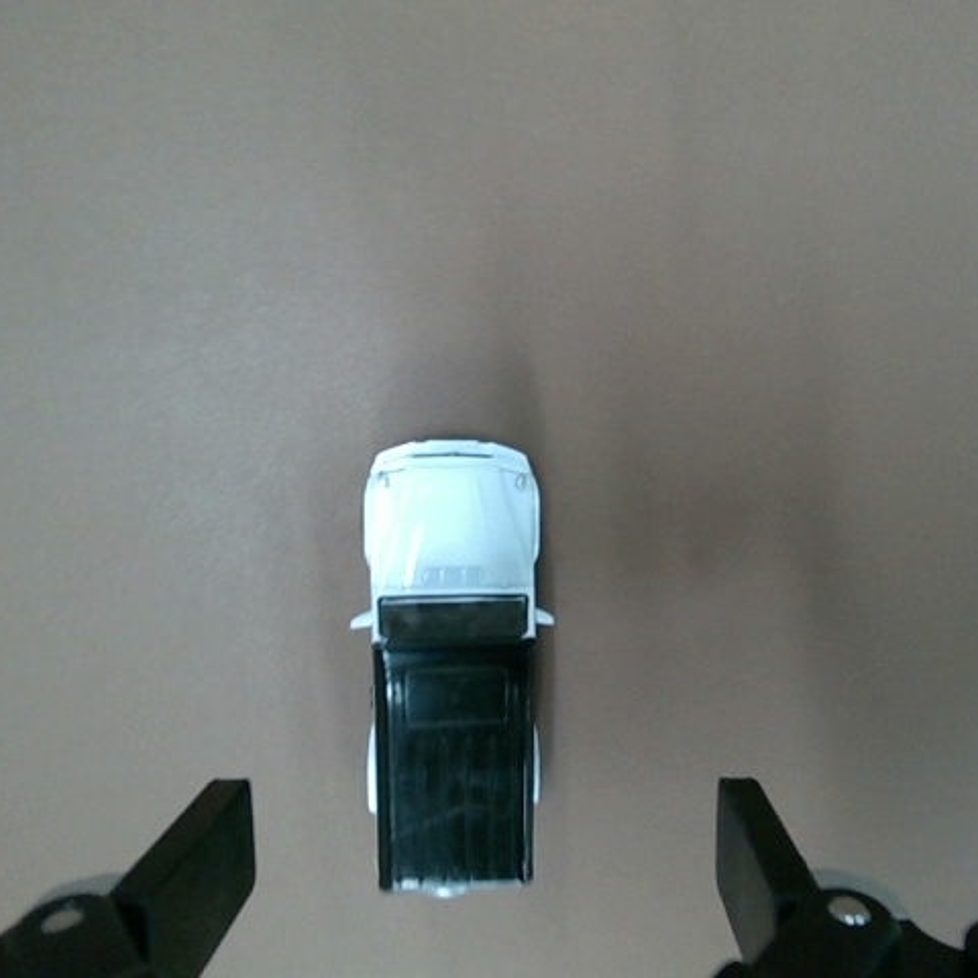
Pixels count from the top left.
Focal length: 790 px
Depth aside, aligning with the jeep at pixel [453, 612] needs a move of 1cm to the left and 3cm up.
The forward distance from the fingertips along the approach axis to the jeep at pixel [453, 612] is 5cm.
